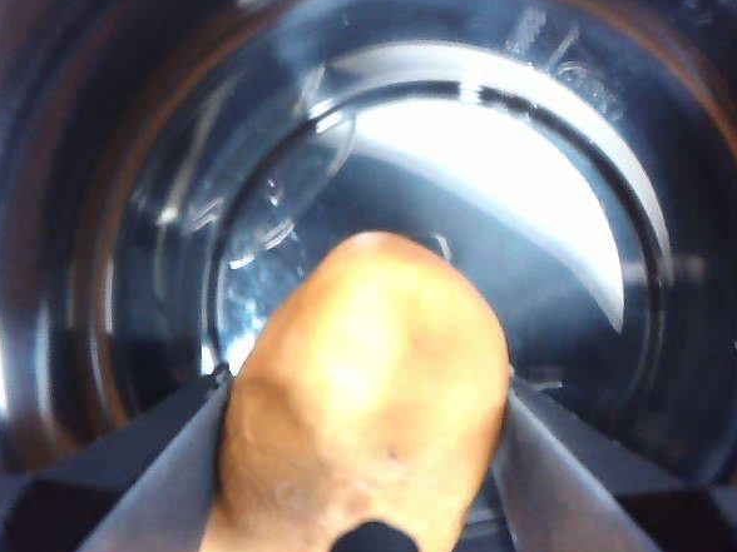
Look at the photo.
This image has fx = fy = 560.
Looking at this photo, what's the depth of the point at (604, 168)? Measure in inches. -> About 6.5 inches.
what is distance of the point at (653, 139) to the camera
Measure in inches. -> 6.0 inches from the camera.
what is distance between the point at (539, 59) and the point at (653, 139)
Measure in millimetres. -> roughly 38 millimetres
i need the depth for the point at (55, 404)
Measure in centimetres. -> Somewhere near 11.9 centimetres.
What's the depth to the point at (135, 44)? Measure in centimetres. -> The depth is 11.0 centimetres.
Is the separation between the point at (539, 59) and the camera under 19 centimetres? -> yes
